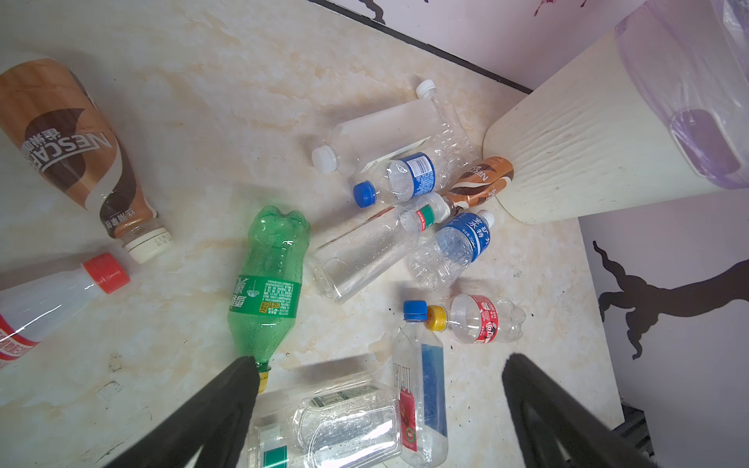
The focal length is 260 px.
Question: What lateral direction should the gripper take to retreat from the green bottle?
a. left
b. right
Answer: b. right

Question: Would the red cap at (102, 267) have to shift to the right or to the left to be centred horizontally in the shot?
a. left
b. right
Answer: b. right

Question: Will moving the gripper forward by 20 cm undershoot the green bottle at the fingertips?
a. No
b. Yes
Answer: a. No

